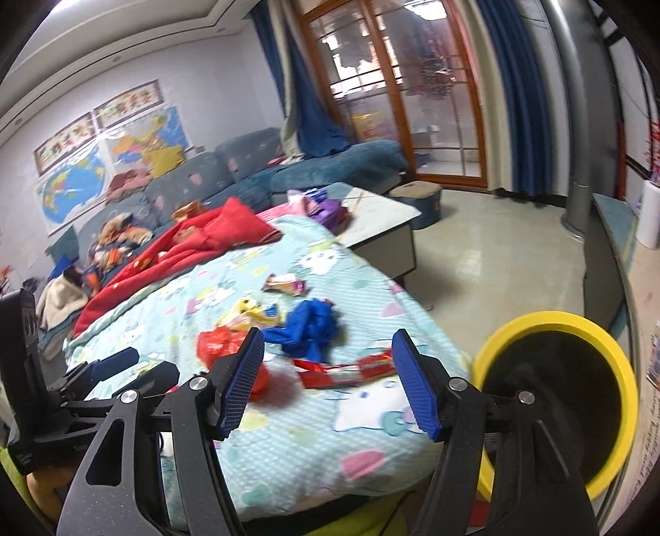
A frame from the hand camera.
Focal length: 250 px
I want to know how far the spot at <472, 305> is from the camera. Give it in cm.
Close to 93.9 cm.
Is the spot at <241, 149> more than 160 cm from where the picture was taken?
Yes.
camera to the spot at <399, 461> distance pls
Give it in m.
0.159 m or so.
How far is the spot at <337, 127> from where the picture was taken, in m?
Around 2.348 m.
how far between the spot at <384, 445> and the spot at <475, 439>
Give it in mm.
About 151 mm apart.
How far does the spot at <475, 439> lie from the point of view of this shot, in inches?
It's 1.9 in away.
